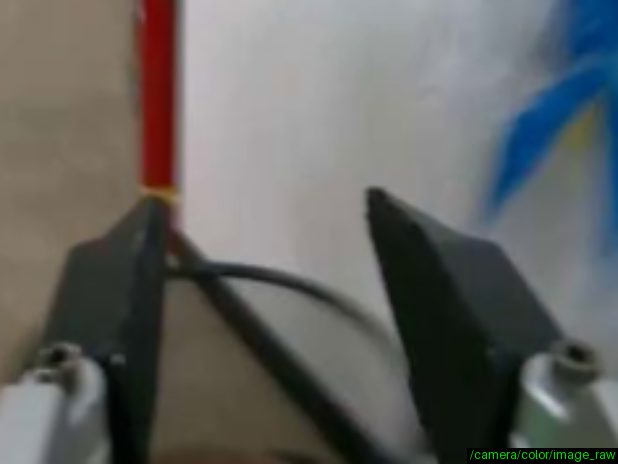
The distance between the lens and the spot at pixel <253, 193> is 88.9 cm.
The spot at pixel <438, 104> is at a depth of 57.5 cm.
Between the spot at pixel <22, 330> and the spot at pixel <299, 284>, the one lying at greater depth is the spot at pixel <22, 330>.
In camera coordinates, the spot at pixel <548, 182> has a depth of 48.2 cm.
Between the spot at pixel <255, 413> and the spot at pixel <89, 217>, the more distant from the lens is the spot at pixel <89, 217>.
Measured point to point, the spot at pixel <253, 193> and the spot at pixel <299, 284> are 15.2 cm apart.
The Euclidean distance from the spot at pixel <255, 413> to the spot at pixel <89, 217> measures 72.0 cm.
